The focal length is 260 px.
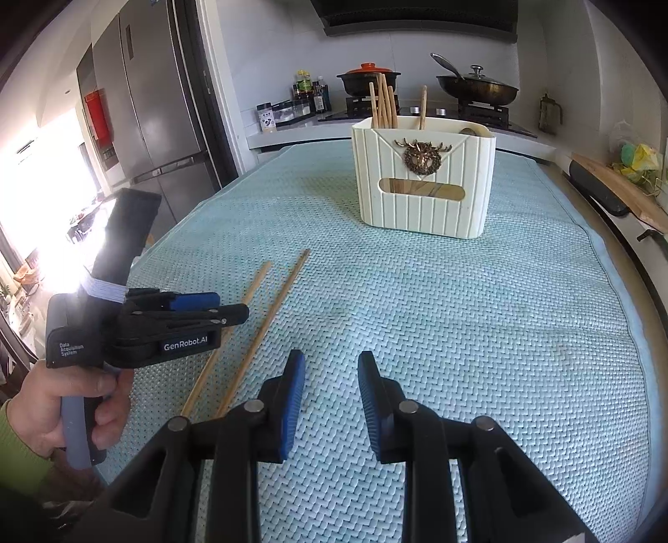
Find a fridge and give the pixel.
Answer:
(159,109)

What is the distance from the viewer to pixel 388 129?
0.219 metres

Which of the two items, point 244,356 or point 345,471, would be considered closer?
point 345,471

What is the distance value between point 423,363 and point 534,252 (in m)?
0.218

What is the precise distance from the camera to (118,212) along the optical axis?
97 mm

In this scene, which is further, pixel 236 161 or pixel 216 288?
pixel 236 161

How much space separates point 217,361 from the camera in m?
0.202

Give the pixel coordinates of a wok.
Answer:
[476,88]

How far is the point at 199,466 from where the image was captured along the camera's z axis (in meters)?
0.060

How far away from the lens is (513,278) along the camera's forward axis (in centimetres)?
21.7

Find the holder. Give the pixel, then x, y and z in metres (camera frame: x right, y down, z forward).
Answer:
[426,184], at (0.104, -0.113, 0.246)

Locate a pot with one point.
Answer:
(368, 79)

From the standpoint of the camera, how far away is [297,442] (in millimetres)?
146

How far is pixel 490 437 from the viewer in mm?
57

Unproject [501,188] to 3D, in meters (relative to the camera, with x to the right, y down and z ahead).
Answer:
(0.313, -0.184, 0.367)

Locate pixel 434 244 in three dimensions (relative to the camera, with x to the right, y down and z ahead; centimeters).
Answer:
(12.0, -5.1, 27.6)

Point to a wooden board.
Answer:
(618, 188)

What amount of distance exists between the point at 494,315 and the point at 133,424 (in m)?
0.340

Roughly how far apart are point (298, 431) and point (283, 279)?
0.159 meters

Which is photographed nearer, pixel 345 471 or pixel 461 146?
pixel 345 471

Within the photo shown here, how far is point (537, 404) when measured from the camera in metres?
0.128

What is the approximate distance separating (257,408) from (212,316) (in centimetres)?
12.4
